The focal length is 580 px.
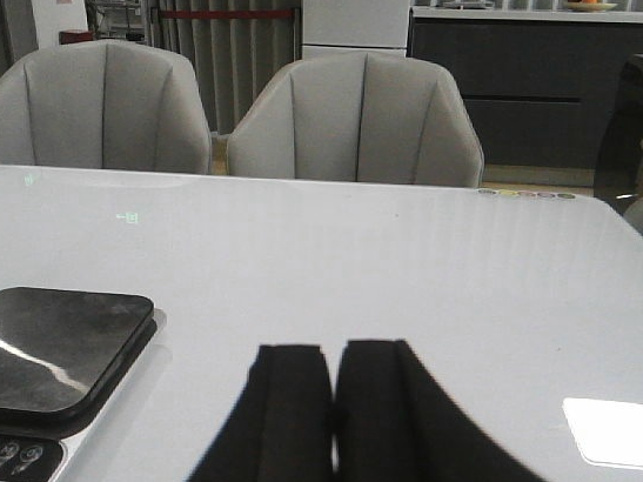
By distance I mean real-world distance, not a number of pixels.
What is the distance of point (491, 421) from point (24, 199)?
671 millimetres

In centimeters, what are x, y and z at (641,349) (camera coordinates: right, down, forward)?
(26.7, 9.1, 49.1)

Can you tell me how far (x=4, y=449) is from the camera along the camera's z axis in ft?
1.090

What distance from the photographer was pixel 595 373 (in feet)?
1.508

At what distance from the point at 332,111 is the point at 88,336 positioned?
2.769 feet

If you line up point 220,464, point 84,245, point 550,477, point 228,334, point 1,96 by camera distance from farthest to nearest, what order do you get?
1. point 1,96
2. point 84,245
3. point 228,334
4. point 550,477
5. point 220,464

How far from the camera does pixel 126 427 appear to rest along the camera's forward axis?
0.386 meters

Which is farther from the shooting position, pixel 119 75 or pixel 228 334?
pixel 119 75

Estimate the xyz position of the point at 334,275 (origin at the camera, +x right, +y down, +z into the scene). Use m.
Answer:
(0.013, 0.036, 0.599)

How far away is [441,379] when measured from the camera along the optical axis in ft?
1.461

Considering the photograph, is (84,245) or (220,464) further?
(84,245)

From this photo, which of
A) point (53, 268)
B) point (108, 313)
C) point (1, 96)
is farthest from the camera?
point (1, 96)

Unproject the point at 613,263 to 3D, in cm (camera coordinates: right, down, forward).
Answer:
(32.2, 2.5, 64.7)

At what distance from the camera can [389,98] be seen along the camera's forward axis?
3.757ft

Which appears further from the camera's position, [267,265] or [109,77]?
[109,77]

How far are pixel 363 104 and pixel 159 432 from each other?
90.8cm

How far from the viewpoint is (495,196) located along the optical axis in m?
0.842

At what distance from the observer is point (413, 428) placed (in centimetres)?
9.5

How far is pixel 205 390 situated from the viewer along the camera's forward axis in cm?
42.3

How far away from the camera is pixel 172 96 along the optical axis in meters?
1.137

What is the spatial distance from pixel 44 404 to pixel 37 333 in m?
0.084

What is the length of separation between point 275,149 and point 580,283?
0.687 m

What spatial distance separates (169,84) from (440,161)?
554 mm
